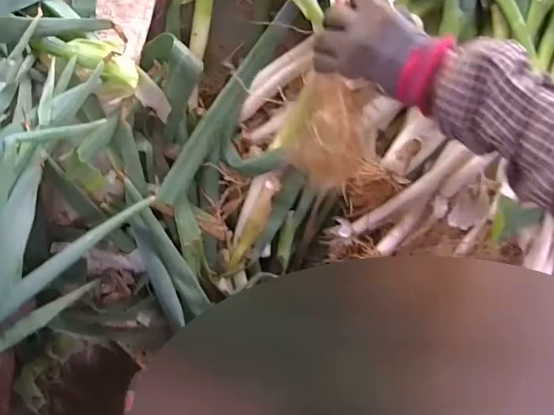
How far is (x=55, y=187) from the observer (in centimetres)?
57.5

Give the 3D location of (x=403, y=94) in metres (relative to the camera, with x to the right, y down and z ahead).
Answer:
(0.121, -0.100, 0.433)

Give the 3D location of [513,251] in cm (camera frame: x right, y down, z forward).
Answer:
(31.4, 6.7, 58.5)

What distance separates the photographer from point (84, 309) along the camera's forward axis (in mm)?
653

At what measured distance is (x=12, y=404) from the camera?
636 mm

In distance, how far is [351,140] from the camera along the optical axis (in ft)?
1.489

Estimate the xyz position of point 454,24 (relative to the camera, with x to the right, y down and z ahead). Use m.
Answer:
(0.247, -0.230, 0.584)

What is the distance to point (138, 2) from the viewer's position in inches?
23.82

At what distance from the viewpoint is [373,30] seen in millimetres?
428

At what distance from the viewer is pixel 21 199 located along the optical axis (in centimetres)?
41.3

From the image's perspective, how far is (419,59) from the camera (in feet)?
1.365

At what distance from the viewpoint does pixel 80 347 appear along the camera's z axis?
2.225 feet
